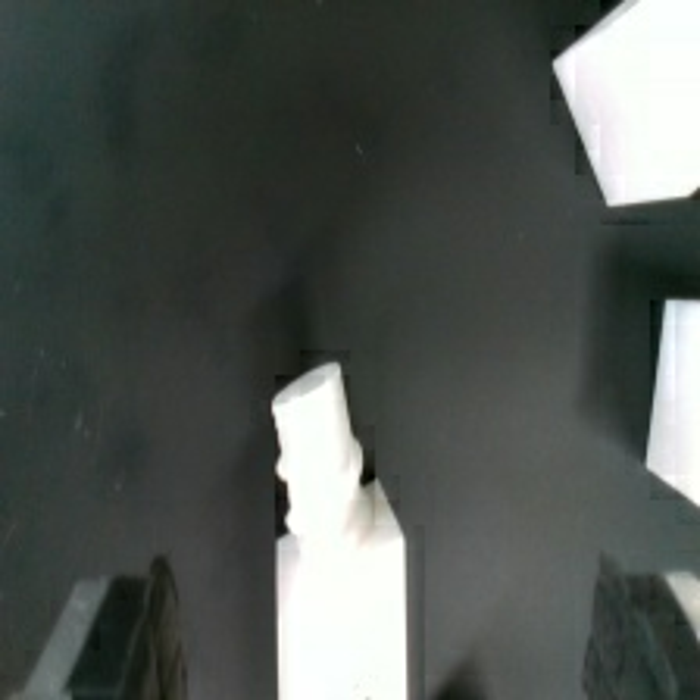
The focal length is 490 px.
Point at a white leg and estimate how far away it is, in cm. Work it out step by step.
Pixel: (339, 532)
Endpoints: (290, 532), (402, 530)
Apparent span = √((402 - 290)² + (532 - 530)²) = 112 px
True span ≈ 3.2 cm
Distance from the camera = focal length × true span / apparent span = 490 × 3.2 / 112 = 14.0 cm
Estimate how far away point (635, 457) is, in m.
0.18
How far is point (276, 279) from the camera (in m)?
0.16
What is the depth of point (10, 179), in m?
0.14
